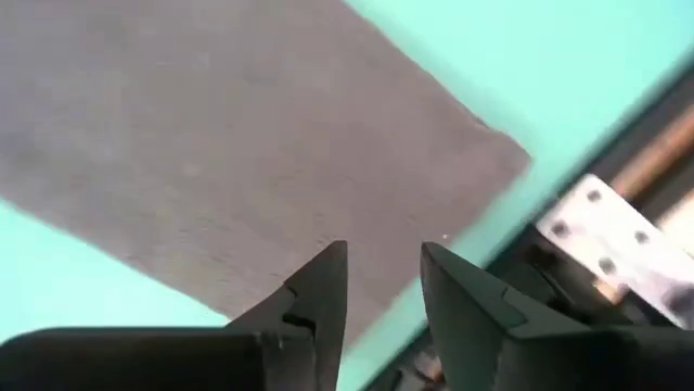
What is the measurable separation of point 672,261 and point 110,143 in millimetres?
391

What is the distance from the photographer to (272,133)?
229mm

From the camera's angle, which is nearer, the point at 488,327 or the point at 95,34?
the point at 488,327

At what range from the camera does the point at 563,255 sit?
24.0 cm

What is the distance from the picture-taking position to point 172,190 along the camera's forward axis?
0.782 ft

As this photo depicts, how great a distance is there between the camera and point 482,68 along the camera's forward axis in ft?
0.727

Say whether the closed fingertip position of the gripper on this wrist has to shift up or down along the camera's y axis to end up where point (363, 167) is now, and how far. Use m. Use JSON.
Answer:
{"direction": "up", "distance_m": 0.038}

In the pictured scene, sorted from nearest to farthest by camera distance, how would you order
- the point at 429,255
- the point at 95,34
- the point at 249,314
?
the point at 249,314
the point at 429,255
the point at 95,34

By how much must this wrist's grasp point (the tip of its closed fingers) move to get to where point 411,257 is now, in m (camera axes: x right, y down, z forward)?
(0.038, 0.028, 0.157)

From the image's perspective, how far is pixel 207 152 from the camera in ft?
0.757

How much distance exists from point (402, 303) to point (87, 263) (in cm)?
23.8

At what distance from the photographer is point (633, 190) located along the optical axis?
0.776ft

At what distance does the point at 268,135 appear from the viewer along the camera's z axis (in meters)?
0.229

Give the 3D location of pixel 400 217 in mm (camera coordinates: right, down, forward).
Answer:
(39, 15, 255)

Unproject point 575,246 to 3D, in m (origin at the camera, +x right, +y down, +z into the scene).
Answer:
(0.158, 0.034, 0.242)

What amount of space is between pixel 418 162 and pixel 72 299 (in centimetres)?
27.7

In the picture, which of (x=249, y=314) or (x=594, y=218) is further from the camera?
(x=594, y=218)

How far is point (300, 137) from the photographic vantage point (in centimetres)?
23.1

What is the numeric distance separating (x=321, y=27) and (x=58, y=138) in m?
0.182

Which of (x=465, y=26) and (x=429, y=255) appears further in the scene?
(x=465, y=26)

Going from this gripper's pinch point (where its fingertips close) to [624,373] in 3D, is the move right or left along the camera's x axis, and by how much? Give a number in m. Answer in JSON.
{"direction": "right", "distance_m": 0.019}

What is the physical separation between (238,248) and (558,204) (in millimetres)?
230

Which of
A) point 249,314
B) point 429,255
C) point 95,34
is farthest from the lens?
point 95,34

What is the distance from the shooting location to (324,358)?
0.075m

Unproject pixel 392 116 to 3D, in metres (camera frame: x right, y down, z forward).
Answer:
(0.029, -0.052, 0.229)

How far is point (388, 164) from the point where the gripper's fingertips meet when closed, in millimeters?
139

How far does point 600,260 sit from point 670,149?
0.278 feet
